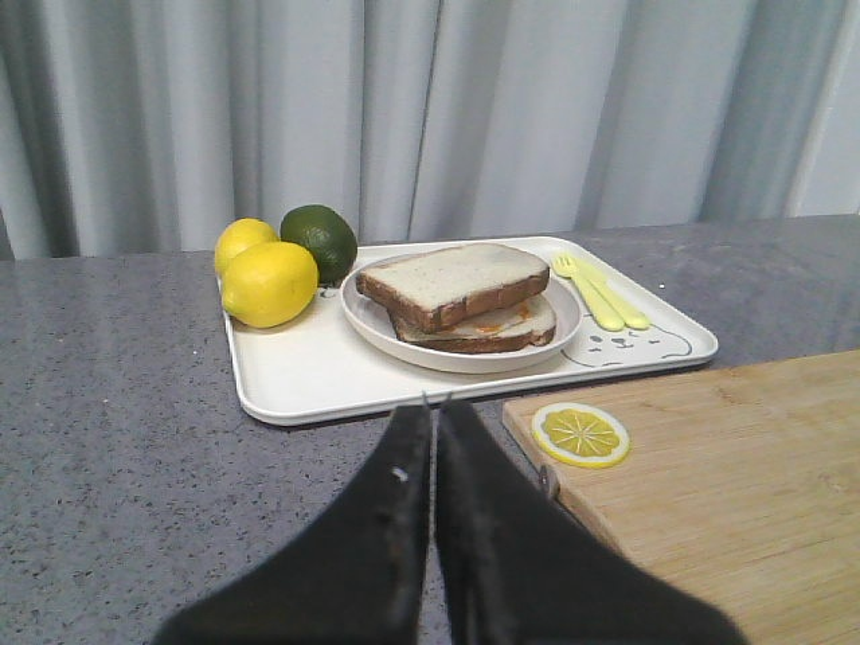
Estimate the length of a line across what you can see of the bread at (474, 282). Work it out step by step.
True span: about 13.8 cm
Opposite edges: (377, 303), (547, 267)
Span in pixels = sqrt((547 - 377)^2 + (303 - 267)^2) = 174 px
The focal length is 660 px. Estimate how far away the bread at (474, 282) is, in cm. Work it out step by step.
Depth = focal length * true span / span in pixels = 660 * 13.8 / 174 = 52.3 cm
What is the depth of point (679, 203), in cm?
86.6
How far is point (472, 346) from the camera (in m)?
0.490
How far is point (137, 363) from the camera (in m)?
0.469
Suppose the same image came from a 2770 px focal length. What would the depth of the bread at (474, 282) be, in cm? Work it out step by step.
Depth = focal length * true span / span in pixels = 2770 * 13.8 / 174 = 219.7 cm
